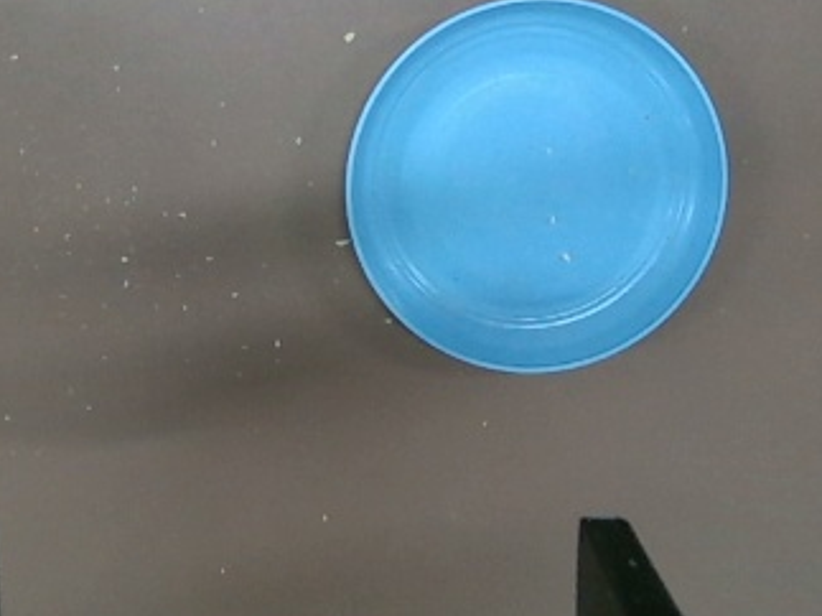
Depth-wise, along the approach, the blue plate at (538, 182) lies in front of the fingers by 14.5 in.
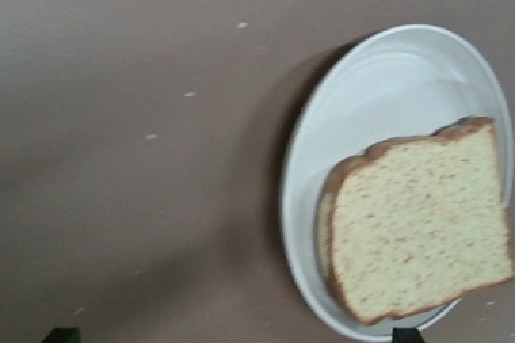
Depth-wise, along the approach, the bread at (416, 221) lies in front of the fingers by 6.5 in.
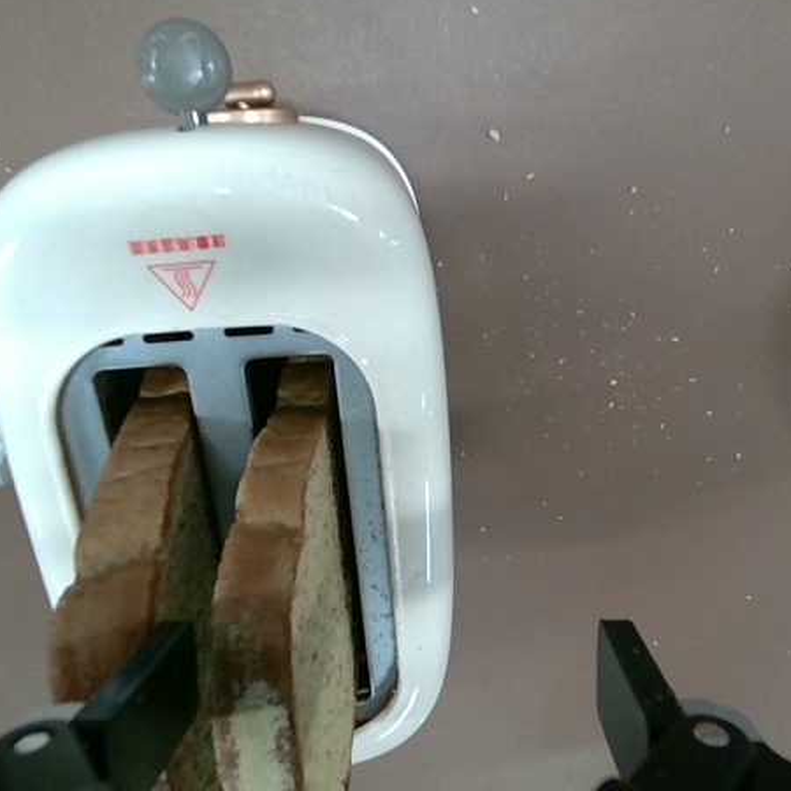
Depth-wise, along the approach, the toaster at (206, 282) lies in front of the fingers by 0.8 in.
